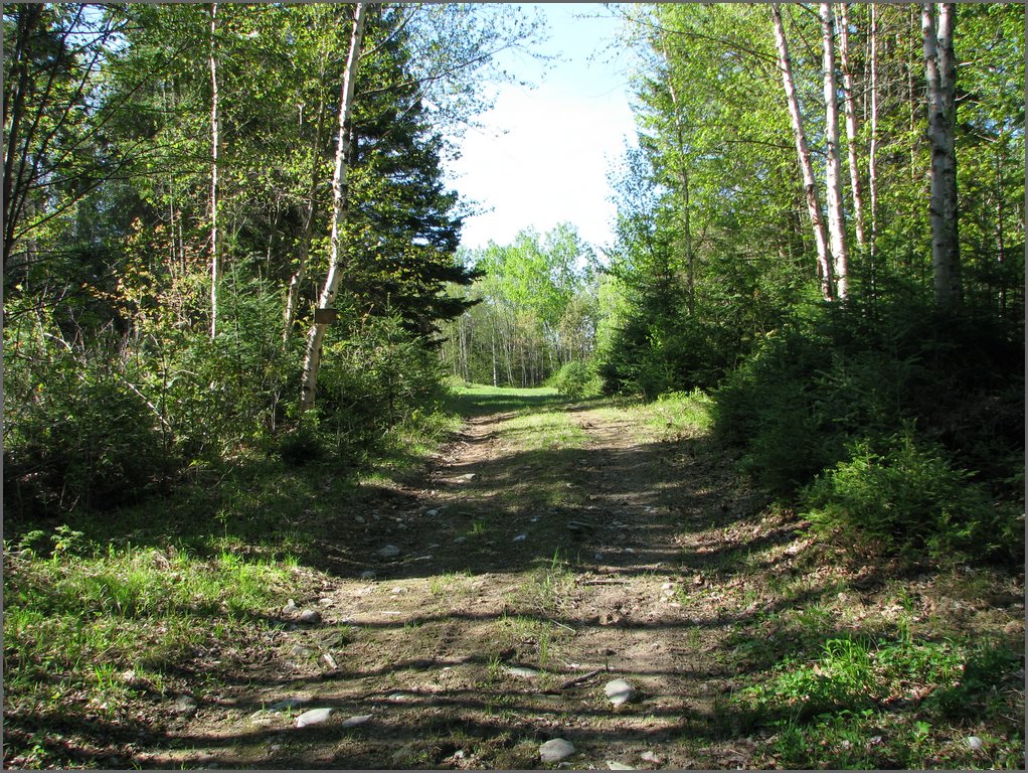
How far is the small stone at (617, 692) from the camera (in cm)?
370.5
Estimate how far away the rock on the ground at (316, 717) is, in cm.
352.9
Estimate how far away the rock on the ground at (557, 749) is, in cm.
317.0
